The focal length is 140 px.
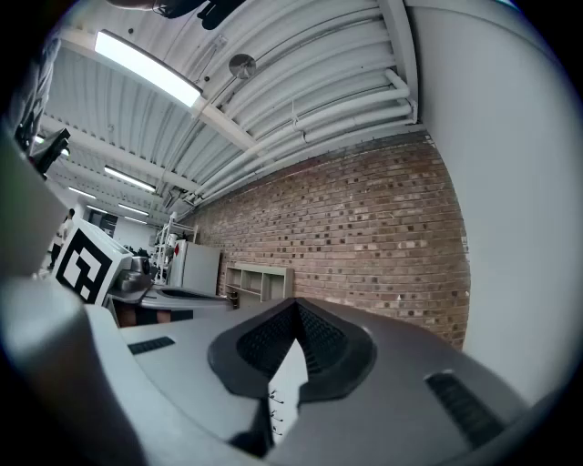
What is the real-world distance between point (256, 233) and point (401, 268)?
1435 mm

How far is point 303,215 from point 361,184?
578mm

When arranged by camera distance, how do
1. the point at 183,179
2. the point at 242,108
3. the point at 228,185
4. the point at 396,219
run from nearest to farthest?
1. the point at 396,219
2. the point at 242,108
3. the point at 228,185
4. the point at 183,179

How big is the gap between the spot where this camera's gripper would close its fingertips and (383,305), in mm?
1003

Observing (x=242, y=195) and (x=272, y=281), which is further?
(x=242, y=195)

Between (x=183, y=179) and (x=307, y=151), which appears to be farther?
(x=183, y=179)

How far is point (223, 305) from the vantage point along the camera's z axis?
0.136 meters

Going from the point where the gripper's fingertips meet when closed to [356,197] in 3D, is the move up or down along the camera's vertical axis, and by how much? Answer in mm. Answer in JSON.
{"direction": "up", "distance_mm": 340}

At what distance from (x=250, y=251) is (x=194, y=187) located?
2.068m

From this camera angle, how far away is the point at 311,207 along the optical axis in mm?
1267

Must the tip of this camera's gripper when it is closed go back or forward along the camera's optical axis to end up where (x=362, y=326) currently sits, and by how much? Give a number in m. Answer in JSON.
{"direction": "back", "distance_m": 0.047}

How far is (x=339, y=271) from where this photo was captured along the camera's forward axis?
1.001m

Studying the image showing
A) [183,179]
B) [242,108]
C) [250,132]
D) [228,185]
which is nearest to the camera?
[242,108]

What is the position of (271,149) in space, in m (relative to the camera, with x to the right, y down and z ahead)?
(-0.260, -0.896, 1.359)

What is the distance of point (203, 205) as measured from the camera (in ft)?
9.229

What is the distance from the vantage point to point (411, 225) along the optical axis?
798 millimetres

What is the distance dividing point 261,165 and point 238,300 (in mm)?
1655

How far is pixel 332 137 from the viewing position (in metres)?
1.137

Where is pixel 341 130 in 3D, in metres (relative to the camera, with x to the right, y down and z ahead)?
(0.392, -0.881, 1.008)

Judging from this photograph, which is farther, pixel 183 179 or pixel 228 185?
pixel 183 179

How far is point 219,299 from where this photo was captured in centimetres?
14.9

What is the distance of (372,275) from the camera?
87.2 cm

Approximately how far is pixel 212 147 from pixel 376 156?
2.081 metres

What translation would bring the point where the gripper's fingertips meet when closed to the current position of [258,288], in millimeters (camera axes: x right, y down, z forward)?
(-378, 522, 1222)

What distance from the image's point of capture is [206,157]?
5.968 ft

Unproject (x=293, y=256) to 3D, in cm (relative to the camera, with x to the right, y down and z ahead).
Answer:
(-1.9, 22.1, 124.4)

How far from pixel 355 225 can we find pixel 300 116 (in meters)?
1.254
